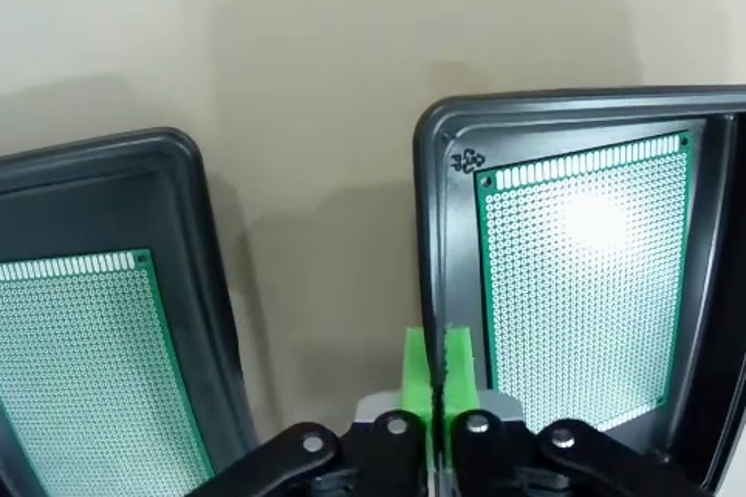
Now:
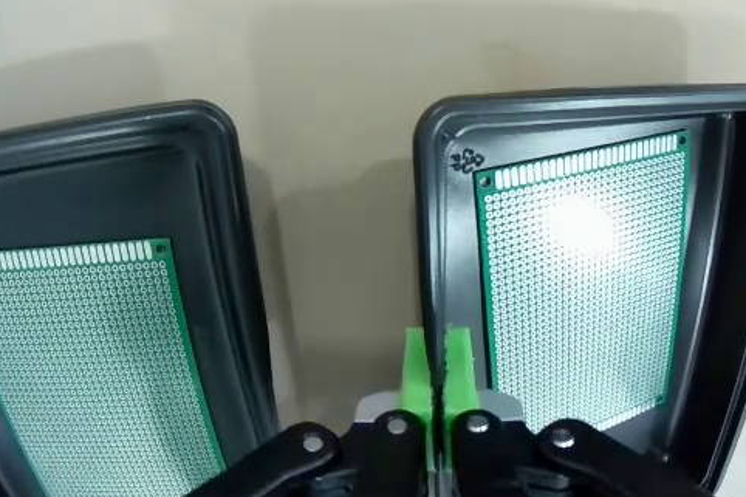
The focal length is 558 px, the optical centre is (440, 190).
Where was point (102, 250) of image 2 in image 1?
[90, 261]
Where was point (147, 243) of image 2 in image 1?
[130, 254]
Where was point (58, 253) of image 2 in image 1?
[49, 264]
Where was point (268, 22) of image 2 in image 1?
[232, 49]
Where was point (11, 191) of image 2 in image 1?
[6, 209]
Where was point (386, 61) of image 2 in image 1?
[342, 81]
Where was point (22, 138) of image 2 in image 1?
[12, 164]
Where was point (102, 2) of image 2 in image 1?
[81, 35]
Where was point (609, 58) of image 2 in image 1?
[560, 69]
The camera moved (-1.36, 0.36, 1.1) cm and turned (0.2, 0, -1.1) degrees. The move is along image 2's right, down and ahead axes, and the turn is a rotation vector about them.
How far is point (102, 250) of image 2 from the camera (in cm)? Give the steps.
In image 1: (90, 261)
Lens distortion: too large to triangulate
Estimated depth: about 14.0 cm
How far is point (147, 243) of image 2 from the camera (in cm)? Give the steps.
In image 1: (130, 254)
Lens distortion: too large to triangulate
Estimated depth: about 14.4 cm
